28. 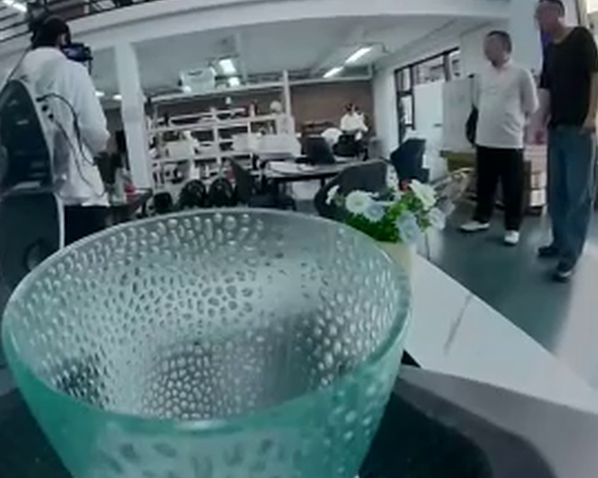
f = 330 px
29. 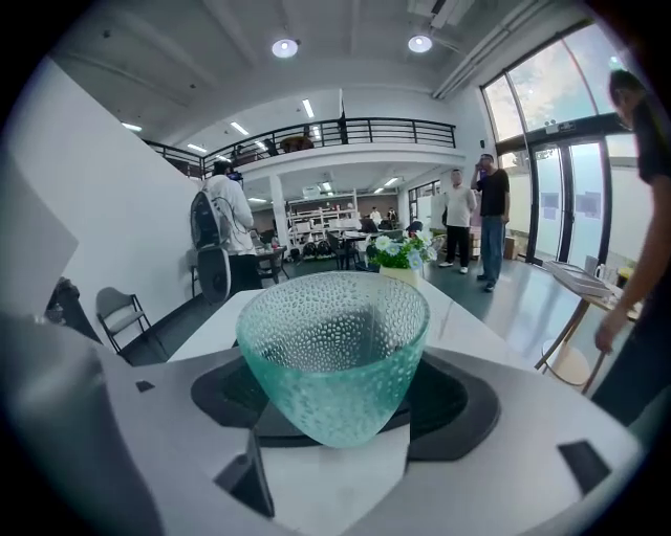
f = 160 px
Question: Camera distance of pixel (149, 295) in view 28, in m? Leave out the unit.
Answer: 0.09

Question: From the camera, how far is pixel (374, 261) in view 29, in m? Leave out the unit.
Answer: 0.46

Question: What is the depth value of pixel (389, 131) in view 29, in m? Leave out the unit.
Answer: 3.23

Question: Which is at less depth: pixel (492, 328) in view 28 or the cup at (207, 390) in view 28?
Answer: cup at (207, 390) in view 28

